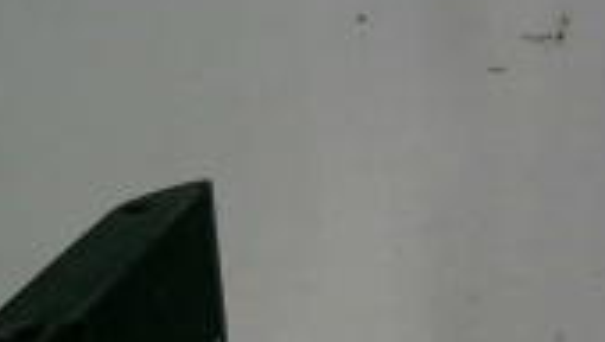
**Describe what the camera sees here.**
The view is mostly a plain, pale grey surface with a few small dark marks on it. A dark, angular piece, probably part of the gripper, sticks up from the bottom left. The picture is dim and a little blurry.

**Tell me the distance between the camera and the point at <603, 140>.**
Estimated at 216 millimetres.

**Which is closer to where the photo was taken from, the point at <76, 65> or the point at <119, 322>?**
The point at <119, 322> is in front.

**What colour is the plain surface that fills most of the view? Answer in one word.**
Grey

**What depth does the camera see the point near <439, 23> at?**
217 millimetres.

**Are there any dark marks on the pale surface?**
Yes, a few small ones.

